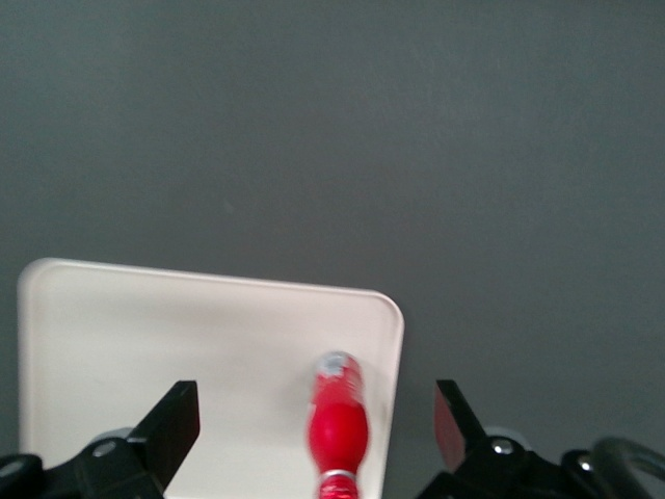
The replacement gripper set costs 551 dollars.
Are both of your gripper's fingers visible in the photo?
Yes, both are visible.

remaining end effector advance to the tray located at x=156, y=334?
Around 23.7 centimetres to go.

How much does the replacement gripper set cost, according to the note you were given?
The replacement gripper set costs 551 dollars.

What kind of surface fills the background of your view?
A plain dark grey surface.

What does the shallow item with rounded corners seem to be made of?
It seems to be made of smooth white plastic.

